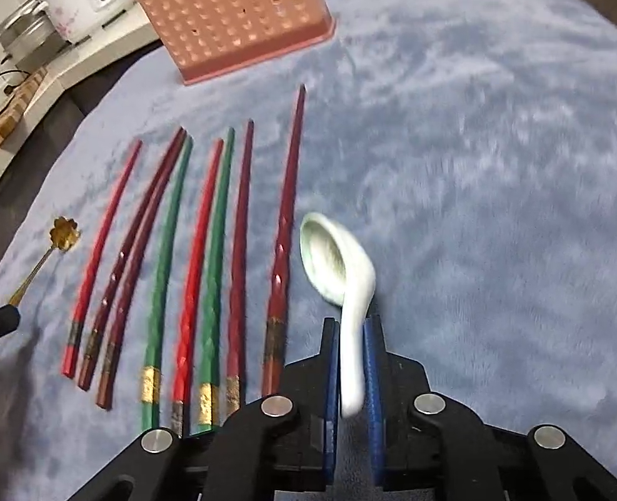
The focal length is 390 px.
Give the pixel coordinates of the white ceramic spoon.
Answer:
(341, 261)

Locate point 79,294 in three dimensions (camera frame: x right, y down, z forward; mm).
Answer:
(-173, 34, 253)

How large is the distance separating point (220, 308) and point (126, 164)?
219 millimetres

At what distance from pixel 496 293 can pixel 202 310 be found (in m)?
0.148

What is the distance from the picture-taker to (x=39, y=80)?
70.5cm

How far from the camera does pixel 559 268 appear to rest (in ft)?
0.462

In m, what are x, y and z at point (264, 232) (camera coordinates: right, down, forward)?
(-0.025, -0.010, 0.218)

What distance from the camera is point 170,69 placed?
475mm

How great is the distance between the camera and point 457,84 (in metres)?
0.230

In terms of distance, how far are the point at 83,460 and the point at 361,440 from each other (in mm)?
165

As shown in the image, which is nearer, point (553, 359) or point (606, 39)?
point (553, 359)

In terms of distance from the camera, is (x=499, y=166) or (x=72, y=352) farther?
(x=72, y=352)

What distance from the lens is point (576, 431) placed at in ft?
0.347

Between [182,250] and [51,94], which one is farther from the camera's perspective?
[51,94]

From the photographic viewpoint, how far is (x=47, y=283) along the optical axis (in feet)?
0.909

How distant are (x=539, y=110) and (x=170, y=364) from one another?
0.256 metres

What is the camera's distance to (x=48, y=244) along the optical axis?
315mm

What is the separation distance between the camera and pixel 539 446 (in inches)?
2.35
